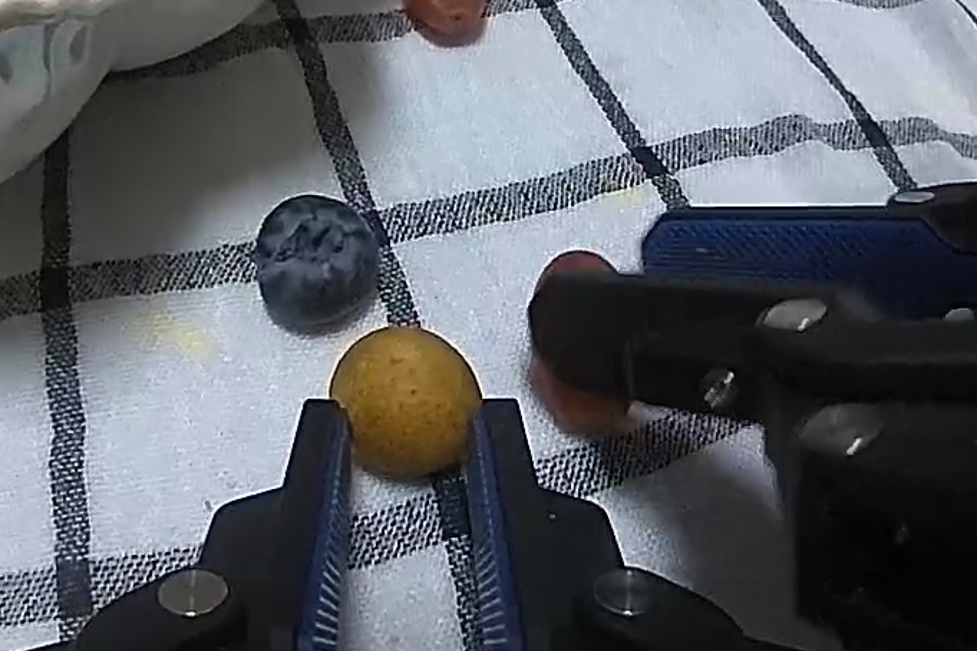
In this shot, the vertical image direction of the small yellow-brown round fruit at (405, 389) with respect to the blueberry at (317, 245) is down.
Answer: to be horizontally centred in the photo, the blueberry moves right.
